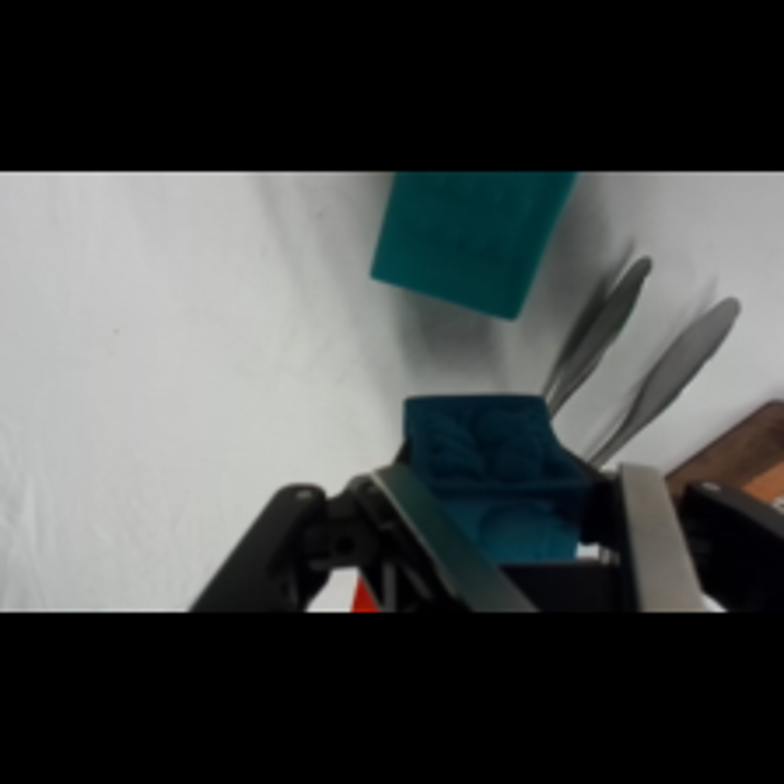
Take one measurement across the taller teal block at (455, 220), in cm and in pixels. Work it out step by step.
Physical span: about 5.1 cm
Endpoints: (393, 201), (543, 247)
Span in pixels = sqrt((543 - 393)^2 + (247 - 201)^2) = 157 px
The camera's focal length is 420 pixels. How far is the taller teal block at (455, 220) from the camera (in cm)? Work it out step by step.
Distance from the camera = focal length * physical span / span in pixels = 420 * 5.1 / 157 = 13.6 cm
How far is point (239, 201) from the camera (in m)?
0.238
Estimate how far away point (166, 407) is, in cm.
29.9
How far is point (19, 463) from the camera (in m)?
0.333
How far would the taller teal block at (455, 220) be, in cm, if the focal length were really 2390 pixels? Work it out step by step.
Distance from the camera = focal length * physical span / span in pixels = 2390 * 5.1 / 157 = 77.6 cm
